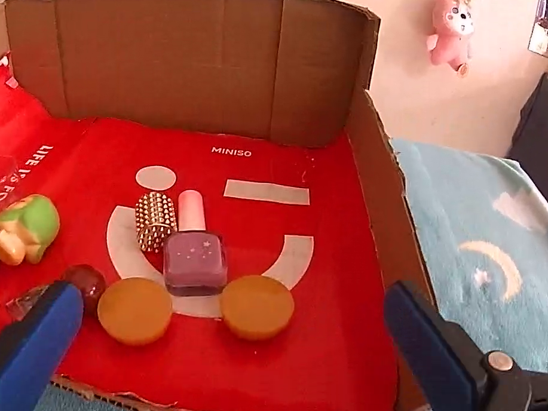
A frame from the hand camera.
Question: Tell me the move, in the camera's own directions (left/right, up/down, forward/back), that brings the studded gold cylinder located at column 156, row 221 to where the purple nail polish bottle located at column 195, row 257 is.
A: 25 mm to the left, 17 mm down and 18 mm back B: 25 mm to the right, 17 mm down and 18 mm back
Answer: B

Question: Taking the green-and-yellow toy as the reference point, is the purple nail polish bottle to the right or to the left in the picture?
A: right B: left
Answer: A

